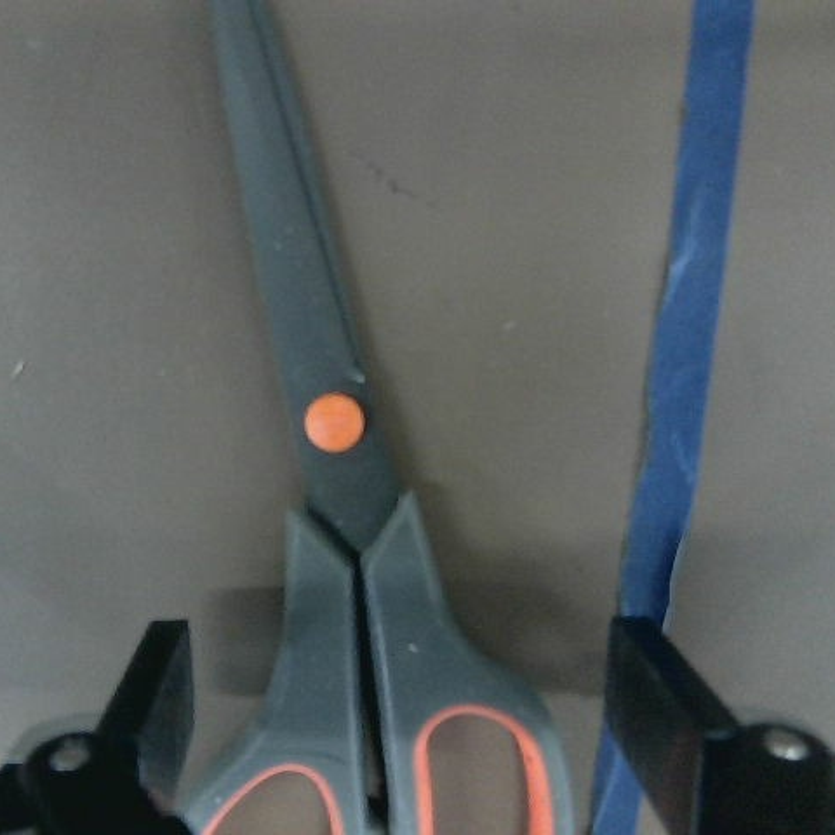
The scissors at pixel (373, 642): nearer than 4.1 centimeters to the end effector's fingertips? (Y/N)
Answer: Y.
